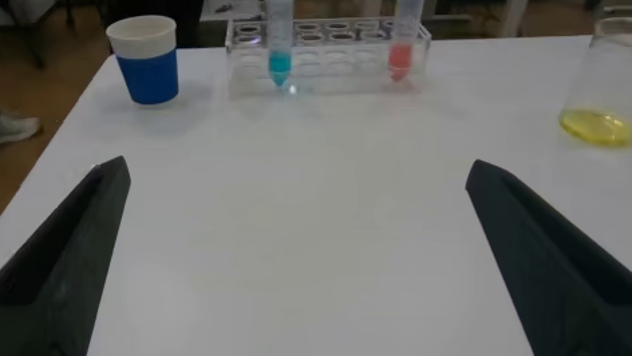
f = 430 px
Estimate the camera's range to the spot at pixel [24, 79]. around 212.3 centimeters
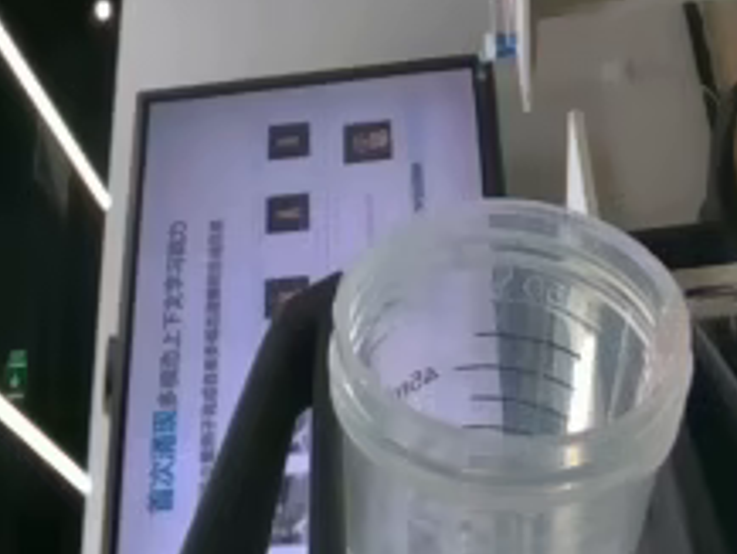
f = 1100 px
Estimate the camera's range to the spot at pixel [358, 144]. around 341.7 centimeters
